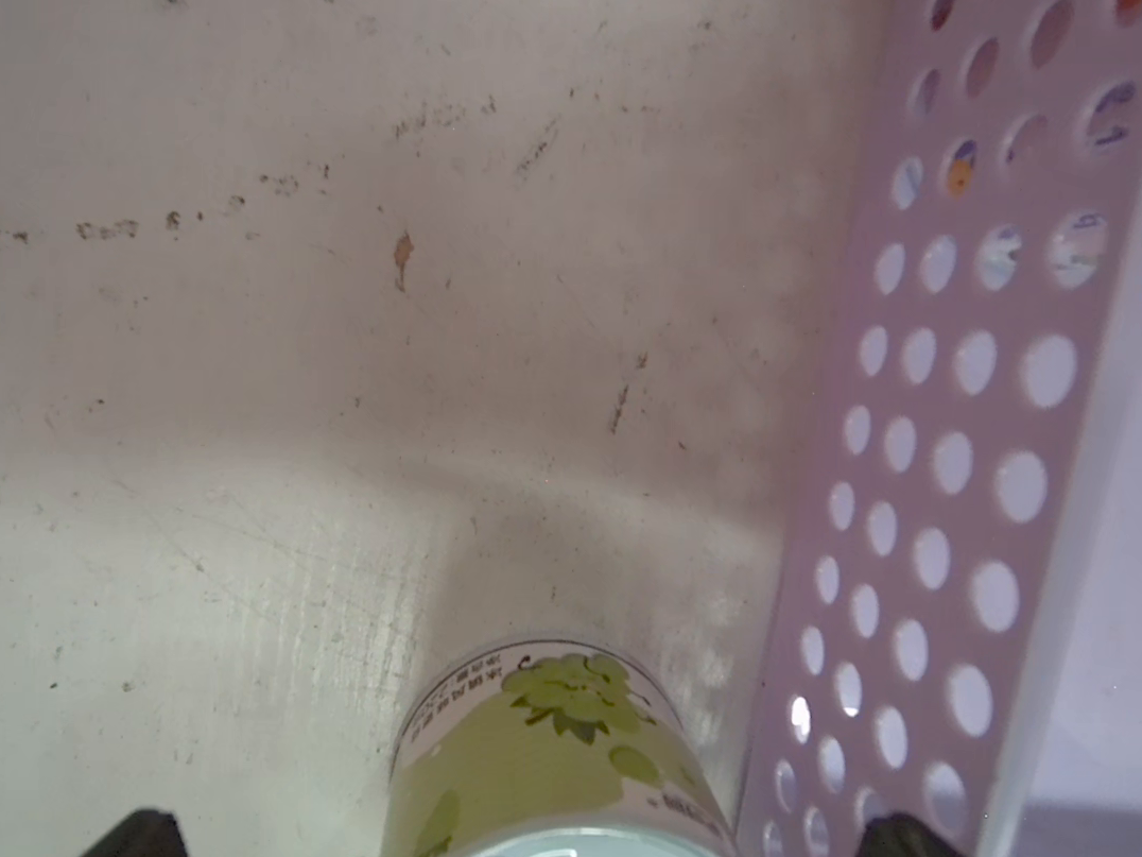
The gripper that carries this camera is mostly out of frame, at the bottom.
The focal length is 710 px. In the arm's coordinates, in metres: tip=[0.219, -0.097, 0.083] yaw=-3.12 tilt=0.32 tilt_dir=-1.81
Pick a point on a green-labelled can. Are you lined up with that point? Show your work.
Green-labelled can: at (554, 794)
Spot straight below the gripper: (491, 631)
Offset right in the image ≈ 0.007 m
Offset up in the image ≈ -0.005 m
Image right, in the arm's axes = (cos(yaw), sin(yaw)) = (cos(-3.12), sin(-3.12)) = (-1.000, -0.022)
Image up, in the arm's axes = (-sin(yaw), cos(yaw)) = (0.022, -1.000)
Move = offset right × image right + offset up × image up = 0.007 × (-1.000, -0.022) + (-0.005) × (0.022, -1.000) = (-0.007, 0.005) m
Goal = tip + move = (0.219, -0.097) + (-0.007, 0.005) = (0.212, -0.092) m
Length of the move = √((-0.007)² + 0.005²) = 0.009 m
Lined up (within 0.02 m)? 0.009 < 0.02, so yes
